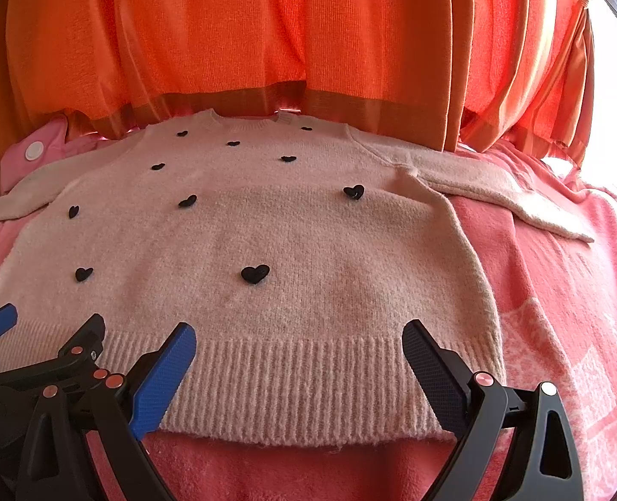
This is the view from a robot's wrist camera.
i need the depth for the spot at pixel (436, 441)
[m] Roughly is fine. 0.10 m
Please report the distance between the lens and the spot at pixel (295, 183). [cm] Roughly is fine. 27 cm
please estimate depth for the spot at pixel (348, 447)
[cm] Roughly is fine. 11 cm
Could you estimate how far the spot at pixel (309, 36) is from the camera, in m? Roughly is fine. 0.34 m
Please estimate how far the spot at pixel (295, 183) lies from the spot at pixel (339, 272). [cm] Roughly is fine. 13 cm
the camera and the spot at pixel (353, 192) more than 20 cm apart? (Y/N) Y
